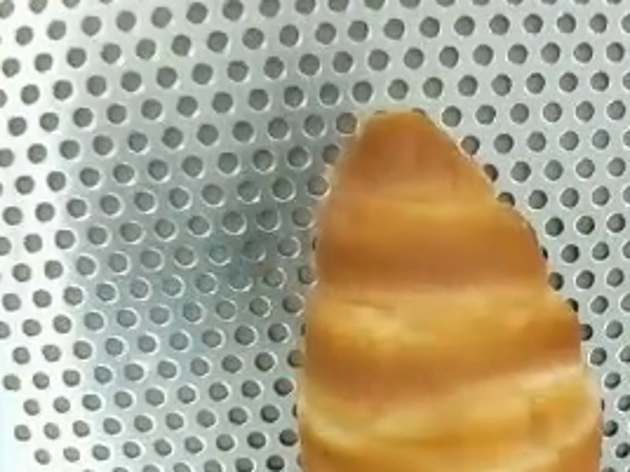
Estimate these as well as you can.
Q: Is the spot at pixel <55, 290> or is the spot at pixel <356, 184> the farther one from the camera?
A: Looks like the spot at pixel <55, 290>.
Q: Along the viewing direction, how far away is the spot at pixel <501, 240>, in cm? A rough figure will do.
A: Looks like 17 centimeters.
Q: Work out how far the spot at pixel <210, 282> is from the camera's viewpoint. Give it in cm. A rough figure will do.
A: 20 centimeters from the camera.
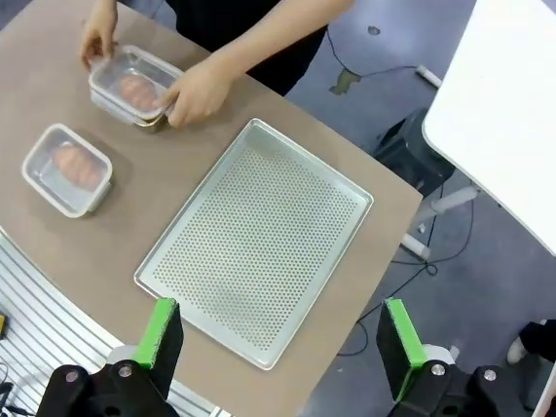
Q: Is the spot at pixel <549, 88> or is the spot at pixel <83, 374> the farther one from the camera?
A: Looks like the spot at pixel <549, 88>.
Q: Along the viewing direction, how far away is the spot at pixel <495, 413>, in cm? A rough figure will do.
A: Looks like 7 centimeters.
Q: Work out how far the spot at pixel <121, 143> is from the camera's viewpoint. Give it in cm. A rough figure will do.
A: 67 centimeters from the camera.
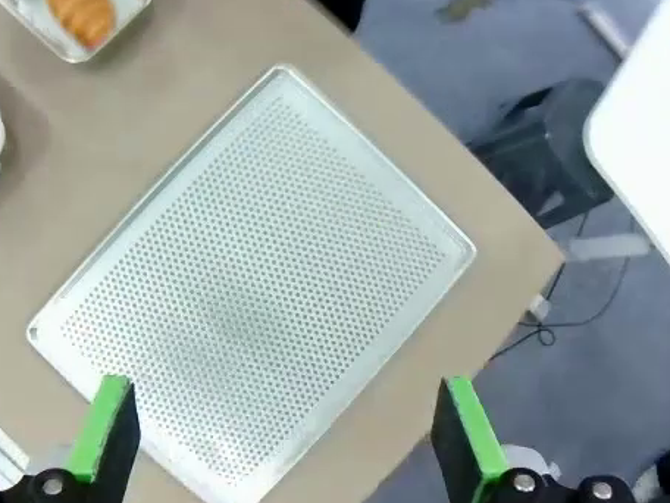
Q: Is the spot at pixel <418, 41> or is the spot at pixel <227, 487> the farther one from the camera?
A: Looks like the spot at pixel <418, 41>.
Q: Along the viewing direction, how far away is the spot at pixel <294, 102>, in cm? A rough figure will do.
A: Looks like 56 centimeters.
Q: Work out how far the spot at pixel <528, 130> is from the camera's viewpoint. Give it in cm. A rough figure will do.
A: 121 centimeters from the camera.
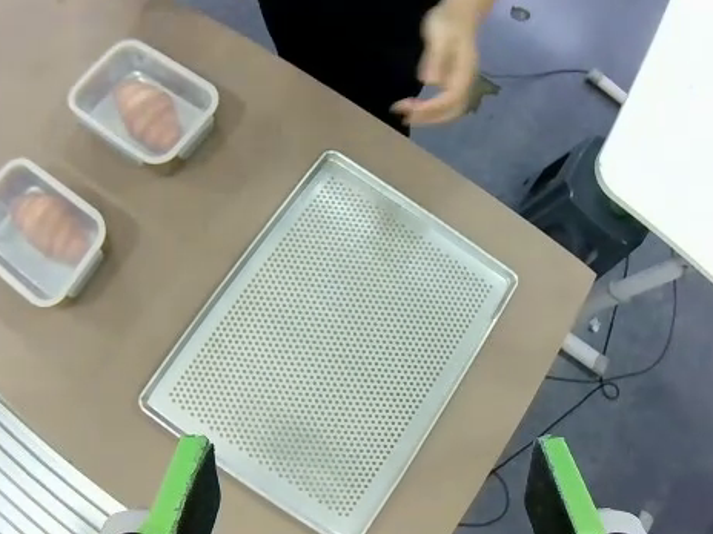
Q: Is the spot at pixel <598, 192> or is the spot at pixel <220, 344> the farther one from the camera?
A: Looks like the spot at pixel <598, 192>.
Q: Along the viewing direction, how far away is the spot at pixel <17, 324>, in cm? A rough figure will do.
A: Looks like 62 centimeters.
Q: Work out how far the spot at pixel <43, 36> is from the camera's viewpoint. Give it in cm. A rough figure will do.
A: 73 centimeters from the camera.
